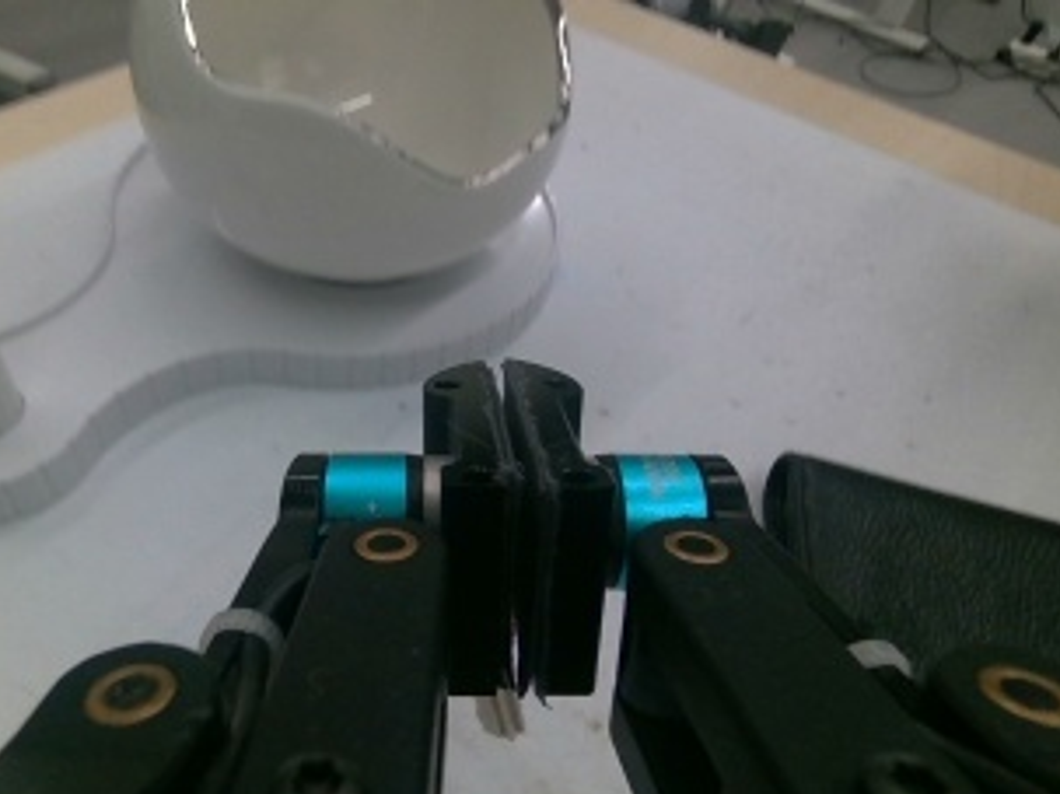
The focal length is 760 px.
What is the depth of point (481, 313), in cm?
25.6
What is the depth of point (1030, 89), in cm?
207.8
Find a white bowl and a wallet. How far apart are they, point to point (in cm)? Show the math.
White bowl: at (393, 152), depth ≈ 19.0 cm
Wallet: at (953, 575), depth ≈ 20.4 cm
Difference in the image plane ≈ 18.6 cm
Depth difference = 20.4 − 19.0 = 1.4 cm
Distance = √(difference in the image plane² + depth difference²) = √(18.6² + 1.4²) = 18.7 cm
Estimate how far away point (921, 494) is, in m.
0.221
